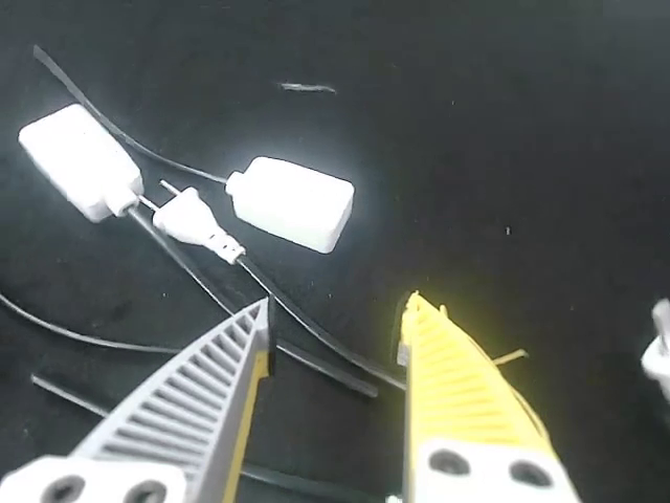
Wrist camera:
**Question:** Find the distance between the loose white plug at (196, 220) and the camera. Give it in mm.
**Answer:** ~206 mm

**Question:** What's the z-distance of the point at (197, 239) from the camera (mm)?
**Answer:** ~206 mm

**Question:** the point at (193, 107) or the point at (143, 199) nearer to camera
**Answer:** the point at (143, 199)

**Question:** Is the camera closer to the point at (52, 348) than to the point at (207, 364)? Yes or no?
**Answer:** no

**Question:** The loose white plug at (196, 220) and the point at (230, 22): distance (mm)?
**Answer:** ~160 mm

**Question:** Any idea how far the point at (52, 348) is from the point at (143, 199) (mm)?
**Answer:** ~71 mm

**Question:** What's the camera depth reading for the point at (230, 22) (mm)?
**Answer:** ~300 mm

